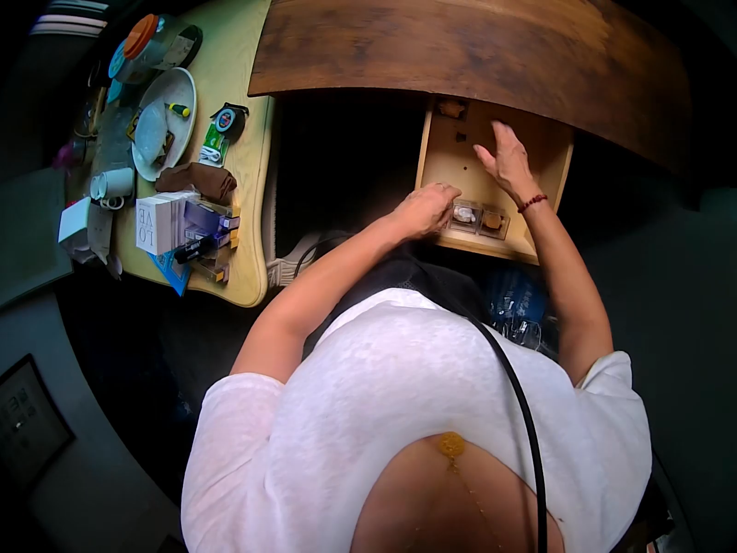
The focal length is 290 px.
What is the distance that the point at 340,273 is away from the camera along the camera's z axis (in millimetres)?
348

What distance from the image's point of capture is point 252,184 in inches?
21.55

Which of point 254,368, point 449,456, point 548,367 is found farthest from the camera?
point 254,368

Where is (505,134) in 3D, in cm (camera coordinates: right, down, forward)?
(19.7, -21.0, 34.4)

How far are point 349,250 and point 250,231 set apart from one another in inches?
13.21

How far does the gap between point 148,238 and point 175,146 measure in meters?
0.258

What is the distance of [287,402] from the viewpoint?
0.664 feet

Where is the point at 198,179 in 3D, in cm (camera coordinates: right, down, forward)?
(-39.3, -21.6, 53.7)

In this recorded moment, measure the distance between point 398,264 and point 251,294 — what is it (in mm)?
396

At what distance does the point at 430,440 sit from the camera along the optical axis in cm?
17.2

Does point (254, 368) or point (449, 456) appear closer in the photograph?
point (449, 456)

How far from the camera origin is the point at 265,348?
286 mm

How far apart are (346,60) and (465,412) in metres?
0.484

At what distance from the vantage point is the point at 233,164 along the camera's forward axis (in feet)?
1.769

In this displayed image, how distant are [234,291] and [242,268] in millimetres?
64

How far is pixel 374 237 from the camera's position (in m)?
0.358

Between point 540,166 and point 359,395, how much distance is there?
55.0 centimetres

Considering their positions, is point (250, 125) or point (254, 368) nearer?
point (254, 368)

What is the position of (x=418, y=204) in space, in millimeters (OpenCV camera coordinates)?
(69, -99, 379)

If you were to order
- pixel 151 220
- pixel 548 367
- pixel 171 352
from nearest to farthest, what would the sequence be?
pixel 548 367
pixel 151 220
pixel 171 352

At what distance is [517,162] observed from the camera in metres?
0.340

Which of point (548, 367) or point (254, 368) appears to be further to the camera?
point (254, 368)

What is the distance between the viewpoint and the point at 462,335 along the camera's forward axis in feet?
0.750
